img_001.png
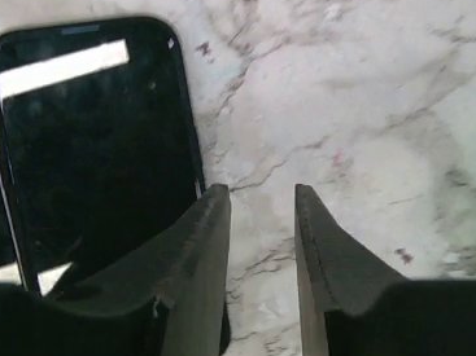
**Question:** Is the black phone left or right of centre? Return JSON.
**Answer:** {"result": "left"}

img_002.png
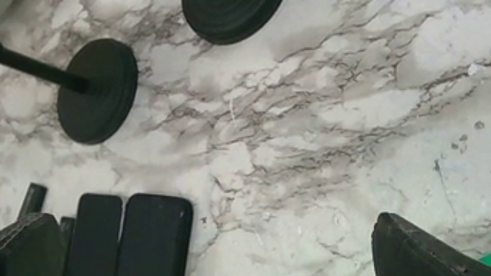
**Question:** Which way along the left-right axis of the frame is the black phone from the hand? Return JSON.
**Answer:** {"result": "left"}

